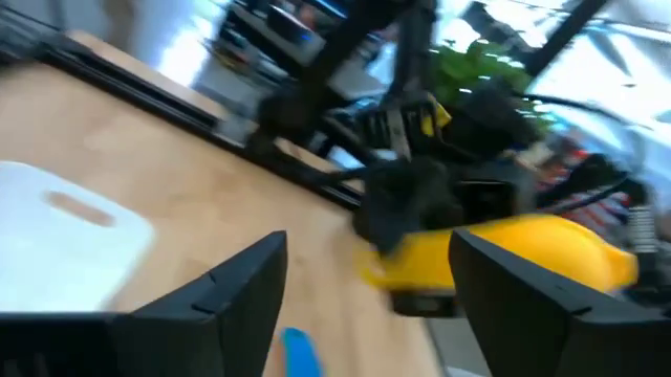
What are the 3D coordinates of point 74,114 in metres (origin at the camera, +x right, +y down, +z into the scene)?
(-0.386, -0.113, 0.491)

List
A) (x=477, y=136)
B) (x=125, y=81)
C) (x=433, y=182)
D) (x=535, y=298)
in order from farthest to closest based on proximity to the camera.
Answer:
(x=125, y=81)
(x=477, y=136)
(x=433, y=182)
(x=535, y=298)

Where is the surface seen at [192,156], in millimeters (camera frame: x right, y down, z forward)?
(-252, -61, 582)

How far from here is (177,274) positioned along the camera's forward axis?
1.301ft

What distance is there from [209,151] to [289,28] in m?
0.527

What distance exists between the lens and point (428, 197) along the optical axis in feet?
0.774

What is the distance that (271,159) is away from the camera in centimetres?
69.5

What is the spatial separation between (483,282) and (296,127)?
0.591 meters

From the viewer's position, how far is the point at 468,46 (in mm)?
498

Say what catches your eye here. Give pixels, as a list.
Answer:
- yellow cup (540, 257)

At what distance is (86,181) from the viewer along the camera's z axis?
0.417 m

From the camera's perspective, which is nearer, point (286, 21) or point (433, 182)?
point (433, 182)

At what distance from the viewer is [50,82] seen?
51.2 cm

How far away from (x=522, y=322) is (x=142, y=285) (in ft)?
1.281

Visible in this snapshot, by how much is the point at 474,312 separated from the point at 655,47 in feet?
17.077

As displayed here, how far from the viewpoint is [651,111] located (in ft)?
12.608

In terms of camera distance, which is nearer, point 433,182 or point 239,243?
point 433,182

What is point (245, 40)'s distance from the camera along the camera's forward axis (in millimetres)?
1000
